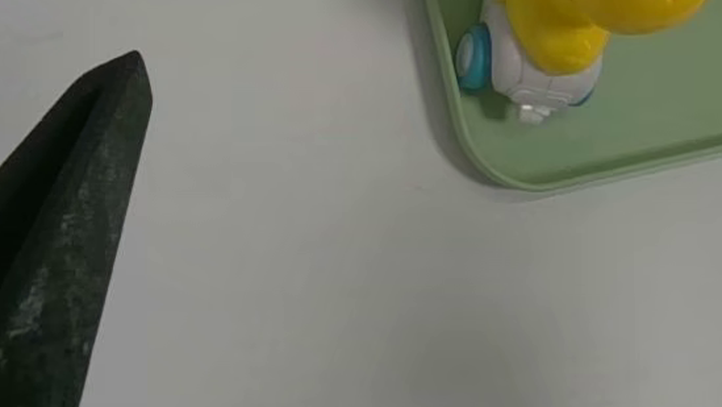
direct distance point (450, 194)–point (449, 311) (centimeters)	4.7
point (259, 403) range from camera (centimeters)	32.0
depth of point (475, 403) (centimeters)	34.5
